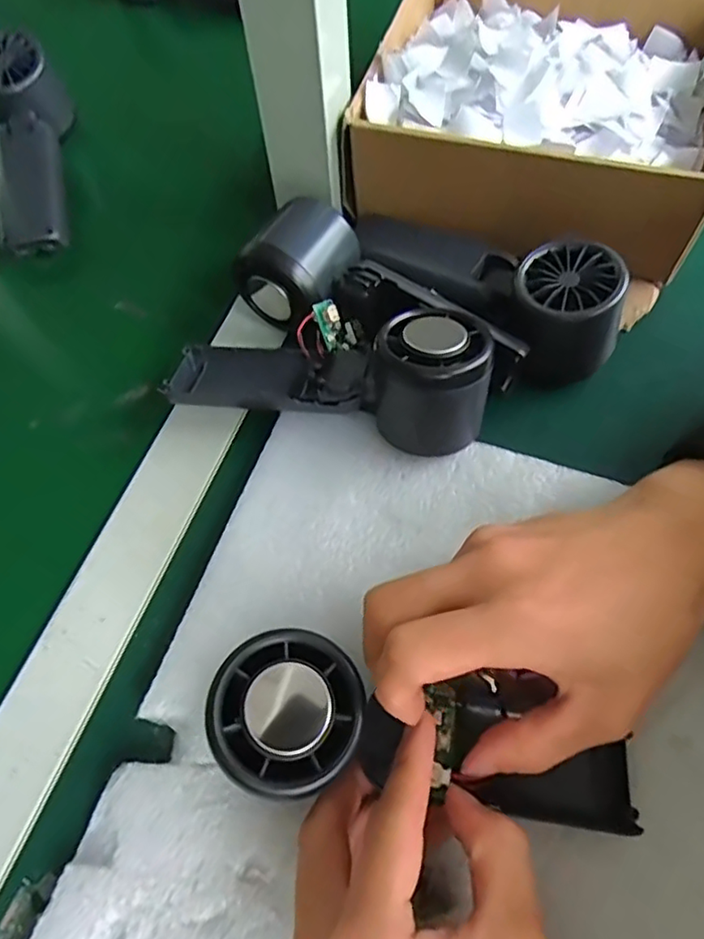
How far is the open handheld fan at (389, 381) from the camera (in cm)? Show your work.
Endpoints: (185, 350), (482, 415)
Actual size ≈ 15.6 cm
Size in pixels = √((482 - 185)² + (415 - 350)²) = 304 px
Focal length ≈ 610 px
Distance = focal length · actual size / size in pixels = 610 · 15.6 / 304 = 31.3 cm
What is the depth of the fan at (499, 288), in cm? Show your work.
Endpoints: (361, 252), (628, 285)
Actual size ≈ 15.1 cm
Size in pixels = √((628 - 361)² + (285 - 252)²) = 269 px
Distance = focal length · actual size / size in pixels = 610 · 15.1 / 269 = 34.2 cm
